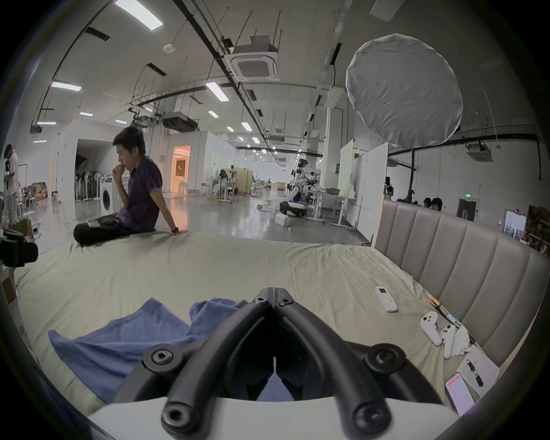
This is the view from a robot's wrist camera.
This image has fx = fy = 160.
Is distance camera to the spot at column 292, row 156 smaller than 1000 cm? Yes
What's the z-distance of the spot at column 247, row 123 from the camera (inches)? 235.1 in
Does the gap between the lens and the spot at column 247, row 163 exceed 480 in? No
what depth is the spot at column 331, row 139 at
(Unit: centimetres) 493.4 cm
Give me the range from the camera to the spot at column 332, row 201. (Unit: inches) 198.1 in
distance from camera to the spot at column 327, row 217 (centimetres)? 456.6 cm
